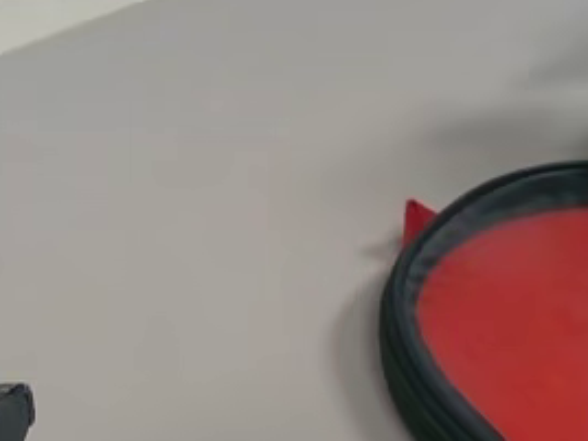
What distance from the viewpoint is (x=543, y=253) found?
0.968ft

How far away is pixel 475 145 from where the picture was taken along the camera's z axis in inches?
15.20

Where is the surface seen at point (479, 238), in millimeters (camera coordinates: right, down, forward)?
(63, 7, 301)

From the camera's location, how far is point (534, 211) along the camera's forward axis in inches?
12.37

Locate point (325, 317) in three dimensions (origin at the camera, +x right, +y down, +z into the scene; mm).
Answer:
(10, 32, 280)

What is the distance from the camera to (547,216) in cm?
31.4

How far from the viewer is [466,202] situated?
30.5cm

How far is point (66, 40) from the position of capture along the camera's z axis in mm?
531

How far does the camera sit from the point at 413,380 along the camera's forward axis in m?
0.24

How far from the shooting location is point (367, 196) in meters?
0.35

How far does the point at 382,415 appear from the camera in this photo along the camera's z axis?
241 millimetres
